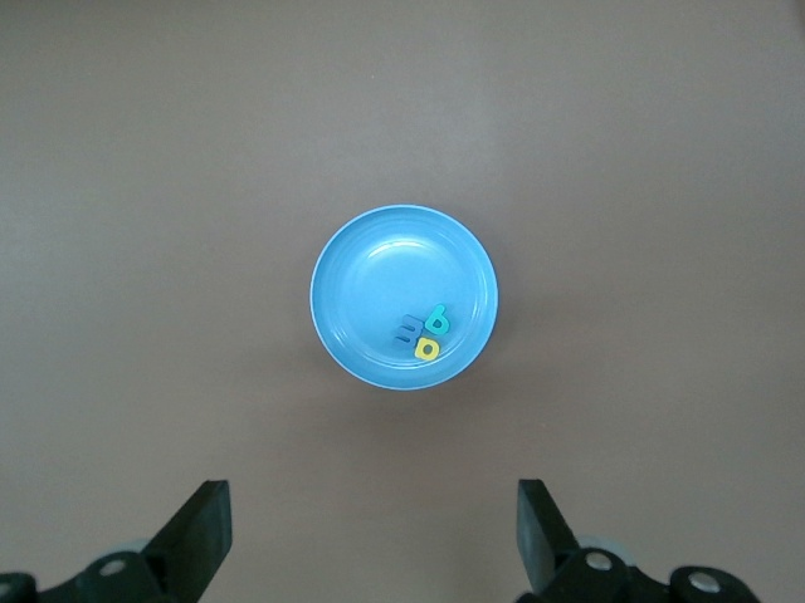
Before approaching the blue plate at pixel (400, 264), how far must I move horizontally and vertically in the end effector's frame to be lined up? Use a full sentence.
Aligning the claw with the blue plate at pixel (400, 264) in the gripper's own frame takes 0.3 centimeters to the right and 7.6 centimeters up.

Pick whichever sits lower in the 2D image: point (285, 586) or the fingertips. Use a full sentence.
Point (285, 586) is lower in the 2D image.

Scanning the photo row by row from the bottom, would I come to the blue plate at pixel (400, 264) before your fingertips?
No.

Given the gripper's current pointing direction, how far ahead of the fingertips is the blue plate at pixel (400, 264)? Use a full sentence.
Along where the gripper points, the separation between its tips and the blue plate at pixel (400, 264) is 37.1 centimeters.

